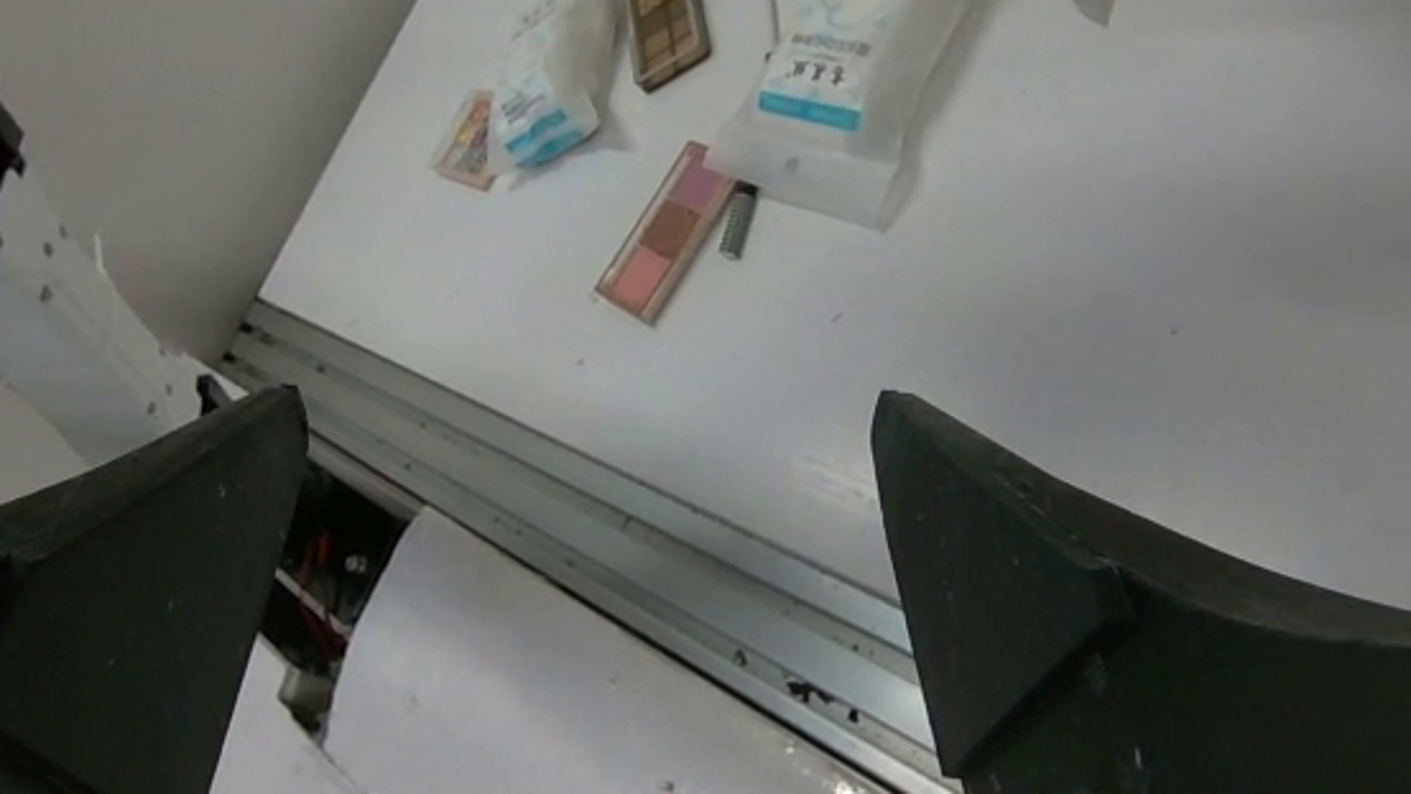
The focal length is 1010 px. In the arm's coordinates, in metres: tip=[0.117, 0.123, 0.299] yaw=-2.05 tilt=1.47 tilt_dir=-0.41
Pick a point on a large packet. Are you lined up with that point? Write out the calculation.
Large packet: at (850, 39)
Going straight down, the gripper lands at: (1134, 705)
Gap right in the image: about -0.041 m
Gap up in the image: about 0.307 m
Image right, in the arm's axes = (cos(yaw), sin(yaw)) = (cos(-2.05), sin(-2.05)) = (-0.461, -0.887)
Image up, in the arm's axes = (-sin(yaw), cos(yaw)) = (0.887, -0.461)
Move = gap right * image right + gap up * image up = -0.041 * (-0.461, -0.887) + 0.307 * (0.887, -0.461) = (0.291, -0.105) m
Target = tip + move = (0.117, 0.123) + (0.291, -0.105) = (0.408, 0.018) m
Length of the move = sqrt(0.291^2 + (-0.105)^2) = 0.309 m
Lined up (within 0.02 m)? 0.309 >= 0.02, so no
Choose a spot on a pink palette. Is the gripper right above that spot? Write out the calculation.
Pink palette: at (664, 231)
Going straight down, the gripper lands at: (1134, 705)
Gap right in the image: about -0.181 m
Gap up in the image: about 0.273 m
Image right, in the arm's axes = (cos(yaw), sin(yaw)) = (cos(-2.05), sin(-2.05)) = (-0.461, -0.887)
Image up, in the arm's axes = (-sin(yaw), cos(yaw)) = (0.887, -0.461)
Move = gap right * image right + gap up * image up = -0.181 * (-0.461, -0.887) + 0.273 * (0.887, -0.461) = (0.326, 0.035) m
Target = tip + move = (0.117, 0.123) + (0.326, 0.035) = (0.443, 0.158) m
Length of the move = sqrt(0.326^2 + 0.035^2) = 0.328 m
Lined up (within 0.02 m)? 0.328 >= 0.02, so no
